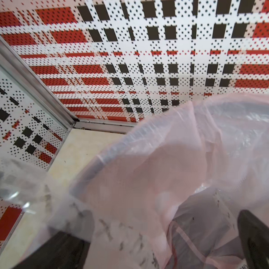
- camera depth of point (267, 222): 16 centimetres
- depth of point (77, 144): 48 centimetres
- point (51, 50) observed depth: 35 centimetres
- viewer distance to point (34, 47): 37 centimetres
